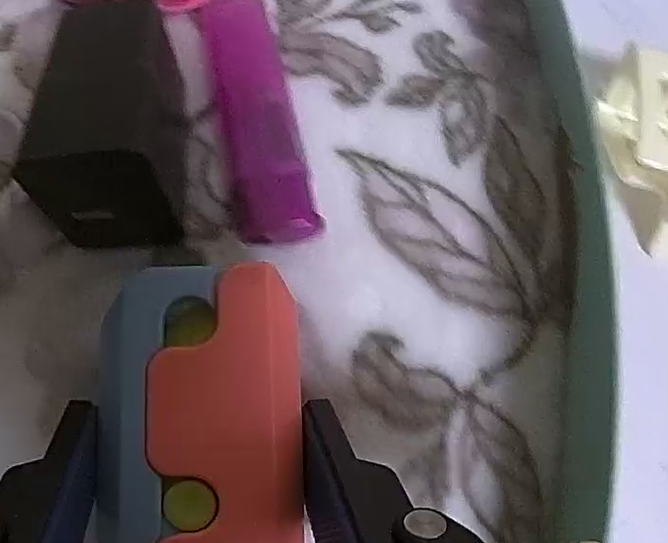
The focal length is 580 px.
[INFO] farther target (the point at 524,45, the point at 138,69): The point at 524,45
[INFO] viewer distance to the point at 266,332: 11.0 cm
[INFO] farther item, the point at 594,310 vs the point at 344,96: The point at 344,96
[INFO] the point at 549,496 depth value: 12.4 cm
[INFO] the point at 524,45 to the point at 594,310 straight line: 9.3 cm
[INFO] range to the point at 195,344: 10.8 cm
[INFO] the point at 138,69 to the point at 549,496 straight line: 13.4 cm
